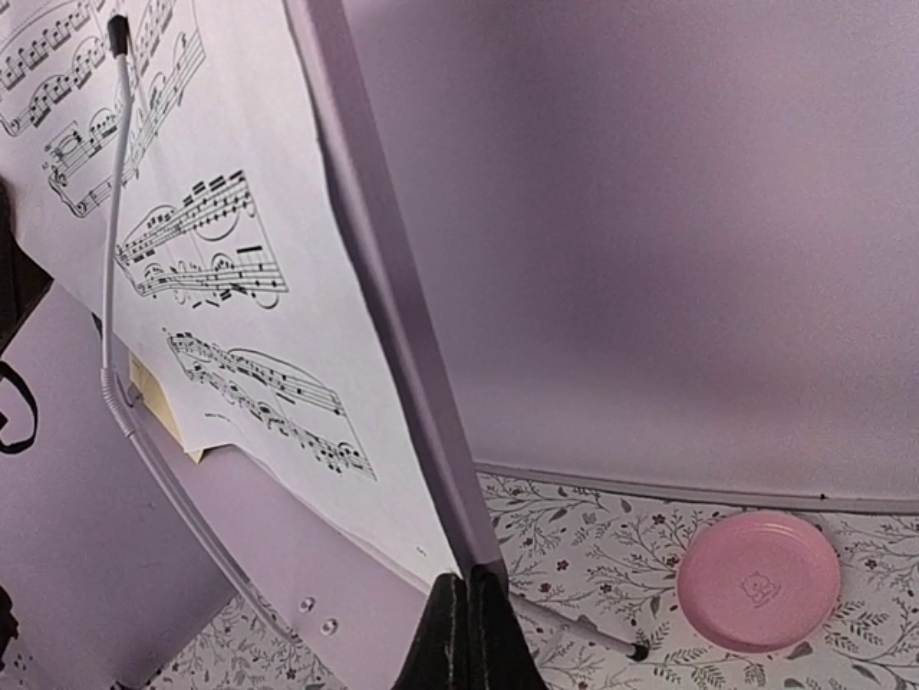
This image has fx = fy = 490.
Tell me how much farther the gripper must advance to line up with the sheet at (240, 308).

41 millimeters.

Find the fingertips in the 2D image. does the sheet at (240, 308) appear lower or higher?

Higher.

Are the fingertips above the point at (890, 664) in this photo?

Yes.

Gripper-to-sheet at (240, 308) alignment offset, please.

55 millimeters left / 48 millimeters up.

